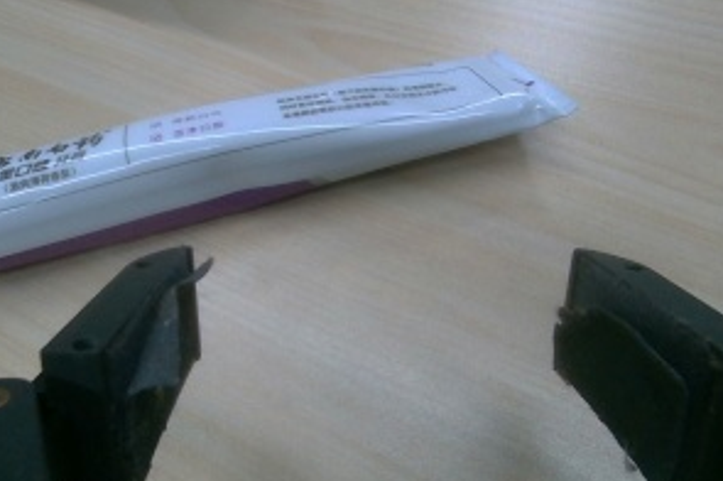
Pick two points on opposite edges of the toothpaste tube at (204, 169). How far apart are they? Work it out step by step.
Physical size ≈ 3.0 cm
Edge pixels: (190, 108), (215, 211)
Size in the image = √((215 - 190)² + (211 - 108)²) = 106 px
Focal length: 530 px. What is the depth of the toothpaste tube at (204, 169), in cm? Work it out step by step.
Depth = focal length · physical size / size in the image = 530 · 3.0 / 106 = 15.0 cm
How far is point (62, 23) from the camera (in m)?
0.227
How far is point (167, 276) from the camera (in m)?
0.085
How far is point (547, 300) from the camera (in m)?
0.140
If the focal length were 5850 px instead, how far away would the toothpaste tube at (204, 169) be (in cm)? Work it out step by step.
Depth = focal length · physical size / size in the image = 5850 · 3.0 / 106 = 165.6 cm
